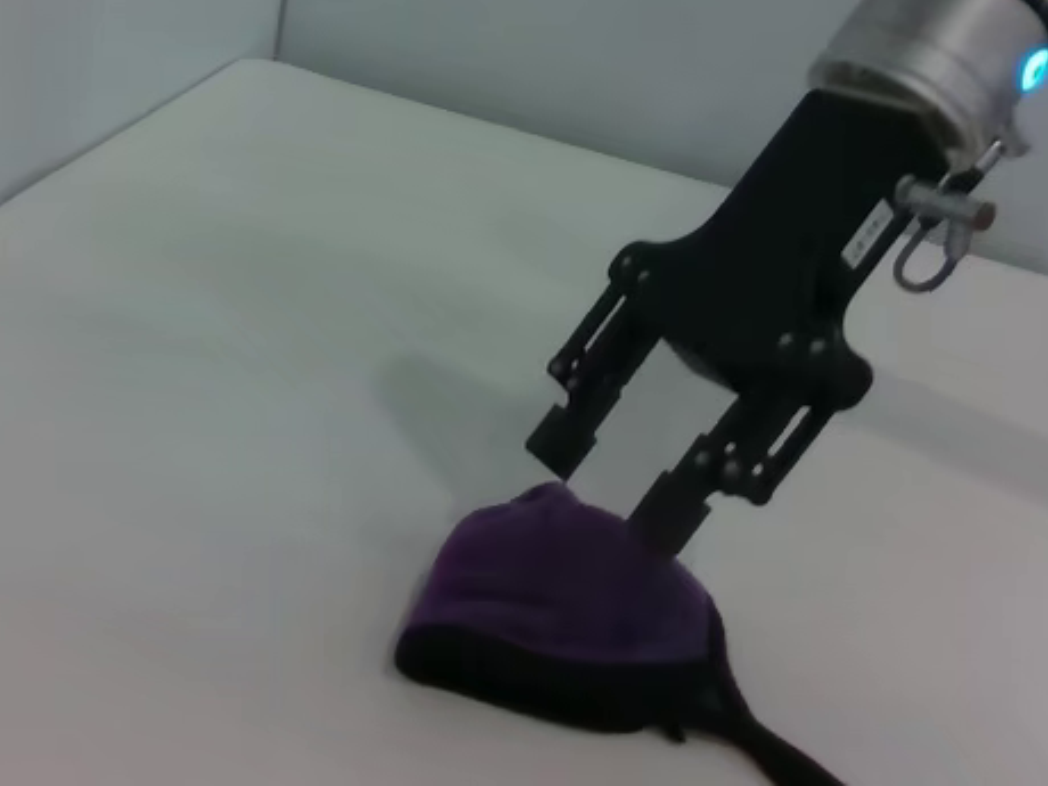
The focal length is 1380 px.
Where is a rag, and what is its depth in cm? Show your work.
Location: (563, 607)
Endpoints: (613, 732), (667, 555)
Apparent span = sqrt((667 - 613)^2 + (732 - 555)^2) = 185 px
Actual span: about 5.7 cm
Depth = focal length * actual span / apparent span = 1380 * 5.7 / 185 = 42.5 cm
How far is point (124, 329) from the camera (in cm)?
55.7
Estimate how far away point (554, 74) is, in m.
0.830
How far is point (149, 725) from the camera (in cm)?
38.1
